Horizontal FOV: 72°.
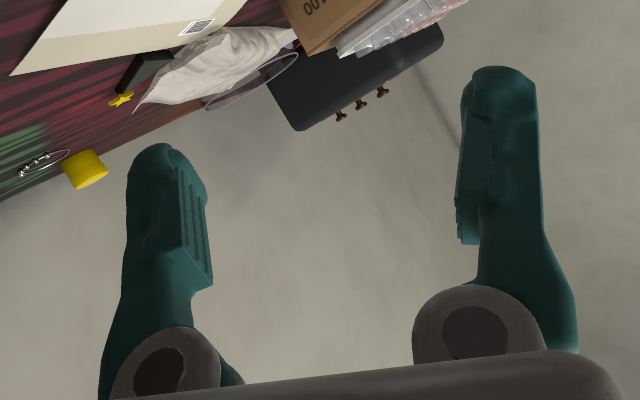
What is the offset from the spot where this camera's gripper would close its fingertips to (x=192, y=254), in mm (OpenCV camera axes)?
(-29, 29, -24)

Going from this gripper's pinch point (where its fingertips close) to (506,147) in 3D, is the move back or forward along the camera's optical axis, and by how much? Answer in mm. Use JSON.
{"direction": "back", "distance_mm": 32}

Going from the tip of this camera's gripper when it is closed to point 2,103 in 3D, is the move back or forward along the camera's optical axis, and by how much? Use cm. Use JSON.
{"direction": "forward", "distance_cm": 13.6}

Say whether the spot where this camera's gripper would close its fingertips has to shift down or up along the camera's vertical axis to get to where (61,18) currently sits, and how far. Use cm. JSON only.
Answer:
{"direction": "up", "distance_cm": 6.5}

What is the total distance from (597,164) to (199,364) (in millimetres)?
1743

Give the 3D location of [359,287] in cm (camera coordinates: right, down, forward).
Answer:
(8.4, 18.6, 94.3)

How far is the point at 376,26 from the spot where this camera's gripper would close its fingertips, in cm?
22.5

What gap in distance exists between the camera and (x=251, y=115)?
2.865 feet

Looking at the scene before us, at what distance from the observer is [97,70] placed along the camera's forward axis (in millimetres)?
292

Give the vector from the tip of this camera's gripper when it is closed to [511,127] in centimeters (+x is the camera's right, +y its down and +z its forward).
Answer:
(4.0, 0.2, -2.9)

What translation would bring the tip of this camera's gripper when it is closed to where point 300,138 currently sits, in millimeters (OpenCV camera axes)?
(-43, -117, 846)

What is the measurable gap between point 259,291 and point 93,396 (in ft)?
0.949

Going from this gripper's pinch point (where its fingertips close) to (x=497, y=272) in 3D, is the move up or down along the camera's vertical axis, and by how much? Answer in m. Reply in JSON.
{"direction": "down", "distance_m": 0.028}

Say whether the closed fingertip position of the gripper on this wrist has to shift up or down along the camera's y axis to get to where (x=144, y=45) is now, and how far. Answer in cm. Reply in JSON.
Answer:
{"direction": "up", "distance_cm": 8.3}

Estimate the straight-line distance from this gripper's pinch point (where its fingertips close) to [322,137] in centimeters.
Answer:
92.1

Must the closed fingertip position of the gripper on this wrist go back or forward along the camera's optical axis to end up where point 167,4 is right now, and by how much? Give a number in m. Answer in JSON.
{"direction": "forward", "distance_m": 0.125}

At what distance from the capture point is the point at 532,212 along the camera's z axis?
7.8cm

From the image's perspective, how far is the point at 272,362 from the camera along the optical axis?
27.78 inches

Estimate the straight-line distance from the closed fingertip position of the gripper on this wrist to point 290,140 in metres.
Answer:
0.827
